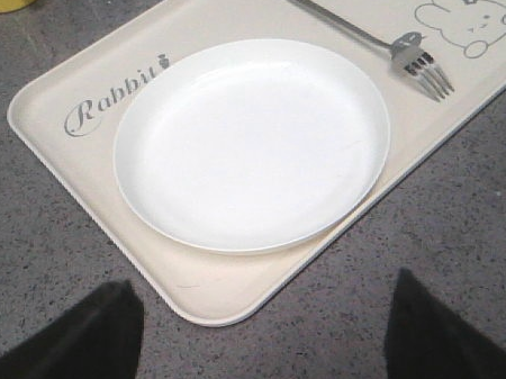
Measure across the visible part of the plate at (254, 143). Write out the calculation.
Real size ≈ 18.2 cm
Opposite edges: (114, 146), (388, 146)
Apparent size = 388 - 114 = 274 px
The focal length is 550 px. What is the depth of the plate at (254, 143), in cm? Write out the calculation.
Depth = focal length × real size / apparent size = 550 × 18.2 / 274 = 36.5 cm
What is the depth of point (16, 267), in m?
0.351
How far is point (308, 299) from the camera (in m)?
0.315
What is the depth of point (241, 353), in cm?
30.1
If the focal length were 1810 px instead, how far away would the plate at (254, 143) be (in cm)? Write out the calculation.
Depth = focal length × real size / apparent size = 1810 × 18.2 / 274 = 120.2 cm
